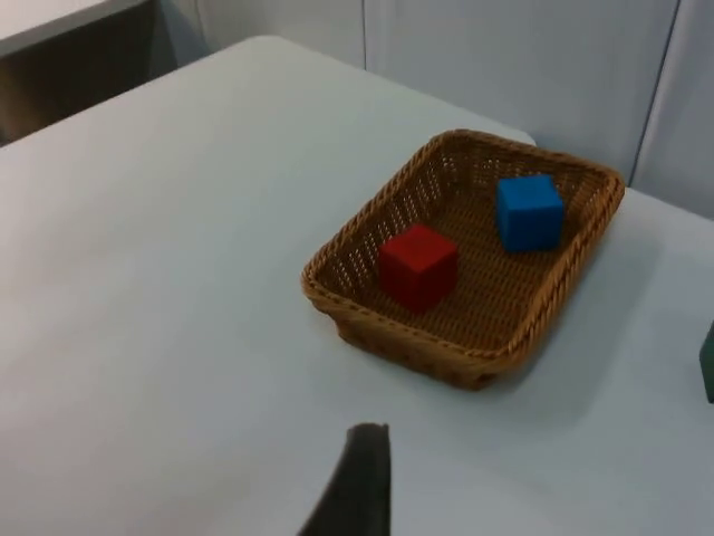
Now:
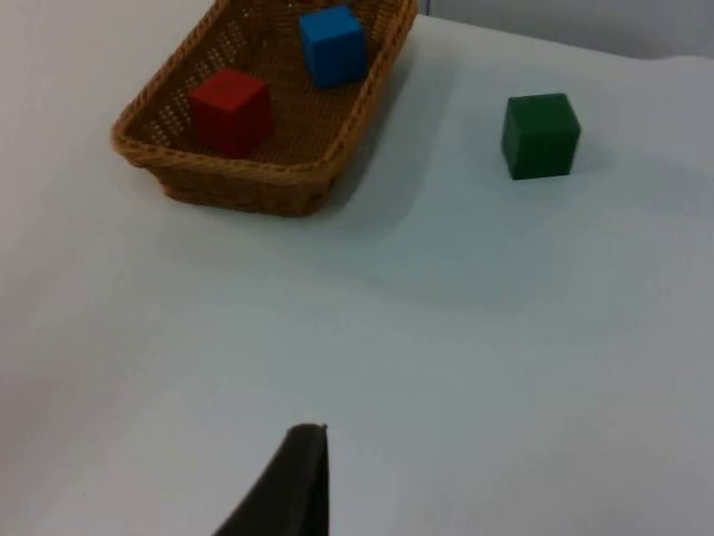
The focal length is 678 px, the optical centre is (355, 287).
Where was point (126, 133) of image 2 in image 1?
[316, 277]
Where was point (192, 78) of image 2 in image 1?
[384, 223]
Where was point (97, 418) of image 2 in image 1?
out of view
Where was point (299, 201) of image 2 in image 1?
[470, 378]
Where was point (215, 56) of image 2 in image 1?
[410, 203]
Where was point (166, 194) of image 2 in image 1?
[339, 335]
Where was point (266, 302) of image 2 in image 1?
[418, 482]
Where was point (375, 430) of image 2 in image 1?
out of view
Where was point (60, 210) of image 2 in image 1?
[238, 331]
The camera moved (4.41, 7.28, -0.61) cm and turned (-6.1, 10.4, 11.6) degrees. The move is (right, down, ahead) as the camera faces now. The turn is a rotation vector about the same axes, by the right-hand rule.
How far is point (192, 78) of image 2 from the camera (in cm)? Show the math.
In image 1: (384, 223)
Lens distortion: small
With the camera's turn undone = (384, 223) rotated by (6.1, -10.4, -11.6) degrees = (239, 156)
Shift in y = 156 − 78 = 78 px
Pixels from centre = 156 − 287 = -131 px
Depth = (focal length × move down − pixels from centre × move ahead) ÷ shift = (678 × 7.28 − (-131) × (-0.61)) ÷ 78 = (4935.84 − 79.91) ÷ 78 = 4855.93 ÷ 78 = 62.3 cm
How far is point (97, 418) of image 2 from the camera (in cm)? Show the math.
In image 1: out of view, so can't triangulate
Depth by eye ≈ 44.7 cm
